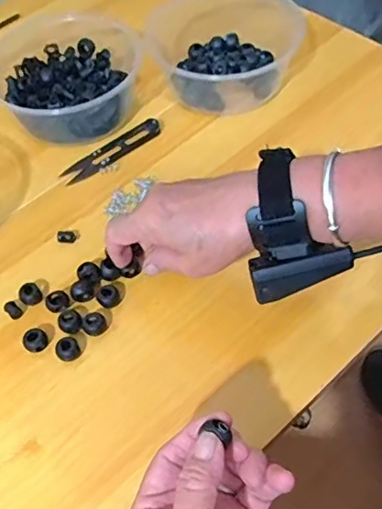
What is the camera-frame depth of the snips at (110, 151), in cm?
49.1
